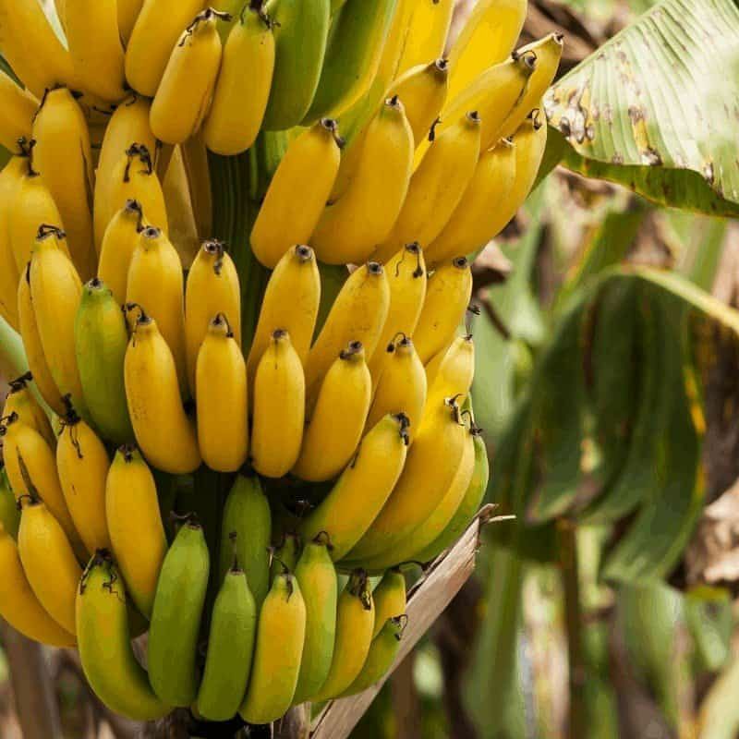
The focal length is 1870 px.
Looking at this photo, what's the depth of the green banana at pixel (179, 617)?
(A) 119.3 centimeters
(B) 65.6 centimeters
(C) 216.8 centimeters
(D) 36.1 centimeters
A
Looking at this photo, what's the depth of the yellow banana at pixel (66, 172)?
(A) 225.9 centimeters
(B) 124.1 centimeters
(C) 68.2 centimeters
B
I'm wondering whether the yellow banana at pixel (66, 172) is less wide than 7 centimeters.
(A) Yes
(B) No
A
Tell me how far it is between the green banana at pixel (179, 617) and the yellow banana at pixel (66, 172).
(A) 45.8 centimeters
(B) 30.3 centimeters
B
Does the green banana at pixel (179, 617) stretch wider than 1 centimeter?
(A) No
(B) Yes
B
